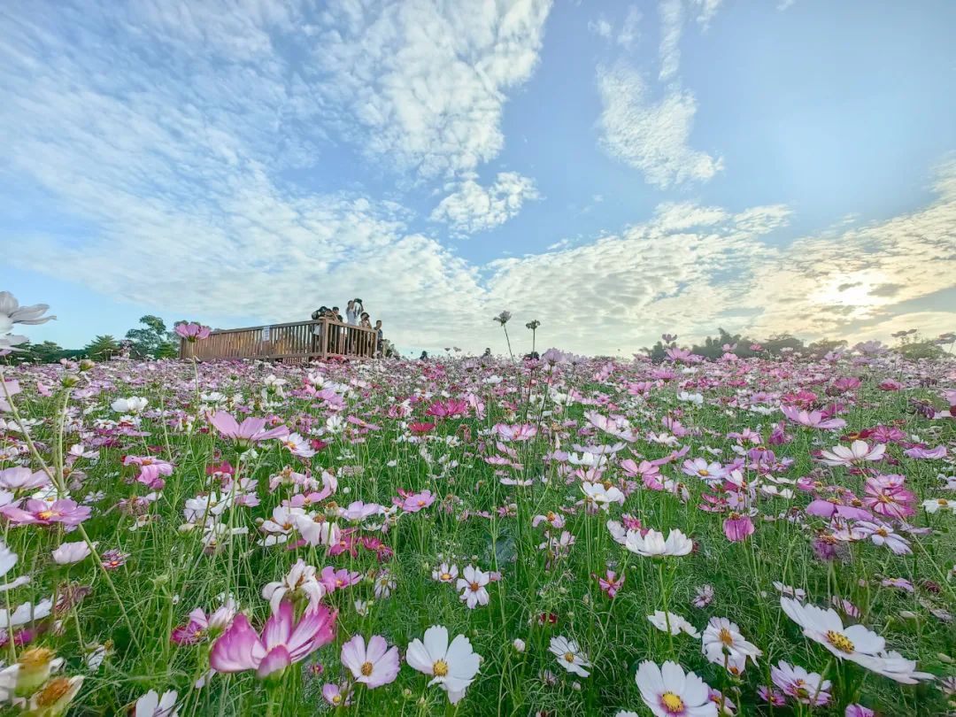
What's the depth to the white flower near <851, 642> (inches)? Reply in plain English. 10.9 inches, roughly.
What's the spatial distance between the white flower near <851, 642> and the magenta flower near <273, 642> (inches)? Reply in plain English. I get 11.8 inches.
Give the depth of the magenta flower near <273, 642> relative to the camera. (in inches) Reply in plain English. It's about 9.8 inches away.
